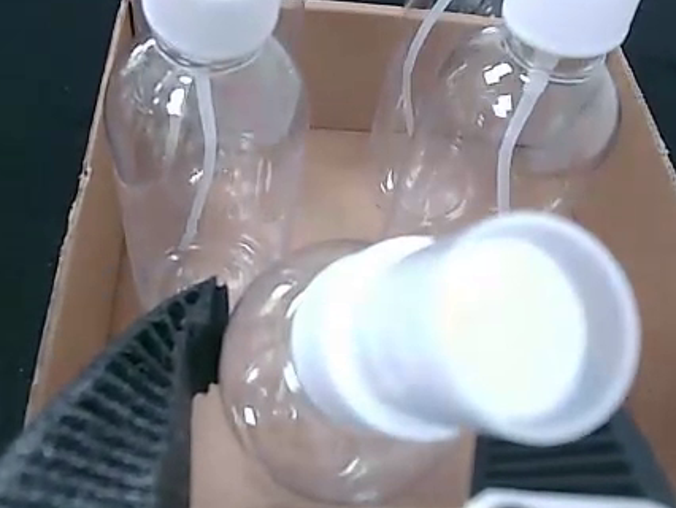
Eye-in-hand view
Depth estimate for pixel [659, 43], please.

around 11.9 in

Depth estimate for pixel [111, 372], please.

around 4.1 in

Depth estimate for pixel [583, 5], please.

around 4.8 in

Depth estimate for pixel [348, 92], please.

around 9.8 in

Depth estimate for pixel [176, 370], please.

around 4.2 in

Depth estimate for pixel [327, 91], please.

around 9.7 in

